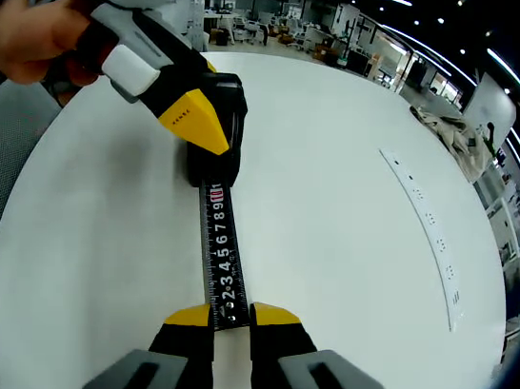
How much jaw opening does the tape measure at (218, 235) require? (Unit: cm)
Roughly 2.4 cm.
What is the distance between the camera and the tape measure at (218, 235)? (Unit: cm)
Roughly 13.8 cm.
